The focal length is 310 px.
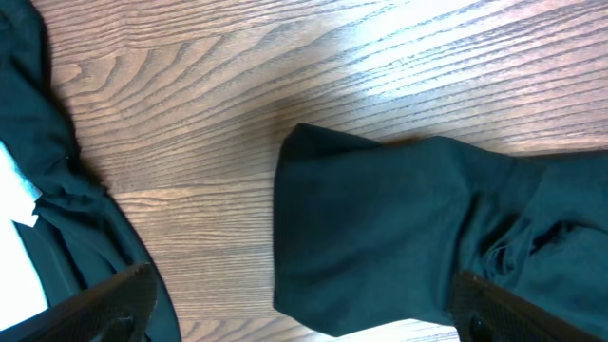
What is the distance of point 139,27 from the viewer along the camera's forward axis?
9.84 inches

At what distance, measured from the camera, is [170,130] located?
27.6 centimetres

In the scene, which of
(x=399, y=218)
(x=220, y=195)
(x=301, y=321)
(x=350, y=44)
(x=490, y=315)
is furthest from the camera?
(x=301, y=321)

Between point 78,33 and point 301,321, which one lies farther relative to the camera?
point 301,321

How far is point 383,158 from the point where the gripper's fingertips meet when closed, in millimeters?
181

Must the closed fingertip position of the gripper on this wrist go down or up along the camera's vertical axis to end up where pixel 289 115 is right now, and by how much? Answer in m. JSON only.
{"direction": "up", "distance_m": 0.082}

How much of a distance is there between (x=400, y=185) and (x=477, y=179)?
6.3cm

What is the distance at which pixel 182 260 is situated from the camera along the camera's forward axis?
32.0 centimetres

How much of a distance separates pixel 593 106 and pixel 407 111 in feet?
0.465

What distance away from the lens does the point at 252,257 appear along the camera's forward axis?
1.023ft

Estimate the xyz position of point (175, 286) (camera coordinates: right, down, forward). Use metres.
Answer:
(-0.141, 0.124, 0.333)

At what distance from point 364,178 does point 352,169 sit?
0.012 metres

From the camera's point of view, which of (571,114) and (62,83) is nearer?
(571,114)

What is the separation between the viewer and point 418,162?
25.3cm

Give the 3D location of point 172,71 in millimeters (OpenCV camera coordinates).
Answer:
(-112, -85, 259)

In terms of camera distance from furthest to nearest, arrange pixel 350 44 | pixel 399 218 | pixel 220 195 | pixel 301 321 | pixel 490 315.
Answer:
1. pixel 301 321
2. pixel 220 195
3. pixel 399 218
4. pixel 350 44
5. pixel 490 315

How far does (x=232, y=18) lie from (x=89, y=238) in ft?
0.795

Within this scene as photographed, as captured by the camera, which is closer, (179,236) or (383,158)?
(383,158)

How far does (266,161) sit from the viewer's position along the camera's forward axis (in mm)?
277

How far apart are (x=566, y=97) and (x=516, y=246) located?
0.127m

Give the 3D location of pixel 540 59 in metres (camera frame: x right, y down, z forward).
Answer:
(0.178, -0.085, 0.231)

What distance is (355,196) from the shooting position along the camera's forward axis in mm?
271

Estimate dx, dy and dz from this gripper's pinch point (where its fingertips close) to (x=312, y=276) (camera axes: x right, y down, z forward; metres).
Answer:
(0.008, 0.068, 0.205)

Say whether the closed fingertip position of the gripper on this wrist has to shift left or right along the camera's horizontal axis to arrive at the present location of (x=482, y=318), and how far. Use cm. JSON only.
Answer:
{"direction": "right", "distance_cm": 4.7}

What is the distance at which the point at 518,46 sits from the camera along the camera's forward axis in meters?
0.229

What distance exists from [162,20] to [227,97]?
0.078 metres

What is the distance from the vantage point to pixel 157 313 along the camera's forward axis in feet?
1.110
